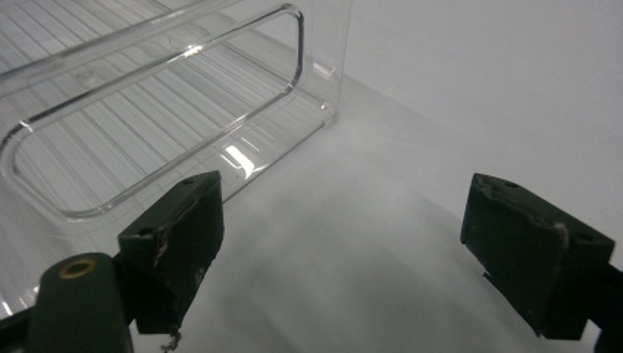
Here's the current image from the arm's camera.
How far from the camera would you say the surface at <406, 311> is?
About 0.116 m.
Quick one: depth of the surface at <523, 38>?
About 0.230 m.
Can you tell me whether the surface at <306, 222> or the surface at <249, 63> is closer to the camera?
The surface at <306, 222>.
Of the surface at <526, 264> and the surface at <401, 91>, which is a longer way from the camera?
The surface at <401, 91>.
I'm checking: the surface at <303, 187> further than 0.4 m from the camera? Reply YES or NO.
NO.
